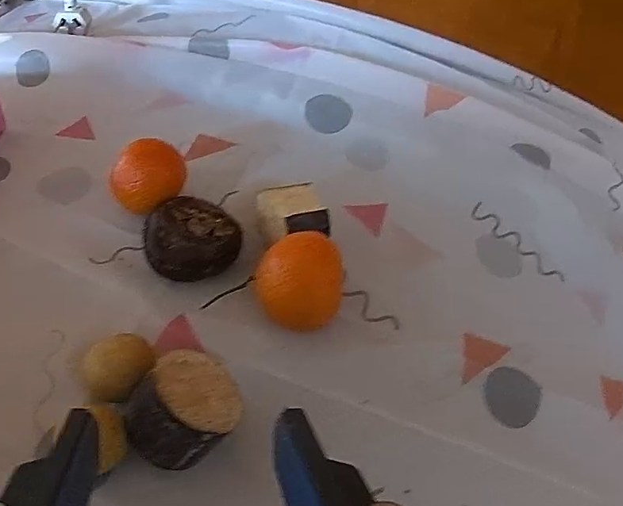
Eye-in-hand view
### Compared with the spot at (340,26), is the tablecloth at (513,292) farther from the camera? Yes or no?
no

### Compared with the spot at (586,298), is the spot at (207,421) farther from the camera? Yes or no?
no

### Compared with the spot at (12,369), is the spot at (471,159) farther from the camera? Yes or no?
yes

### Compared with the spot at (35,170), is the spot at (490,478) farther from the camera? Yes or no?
no

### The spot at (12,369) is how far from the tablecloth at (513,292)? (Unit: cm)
I get 24.7cm.

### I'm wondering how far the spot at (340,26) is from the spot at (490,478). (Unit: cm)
Approximately 35.8cm.

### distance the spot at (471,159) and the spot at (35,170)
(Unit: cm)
I'd say 26.8cm.

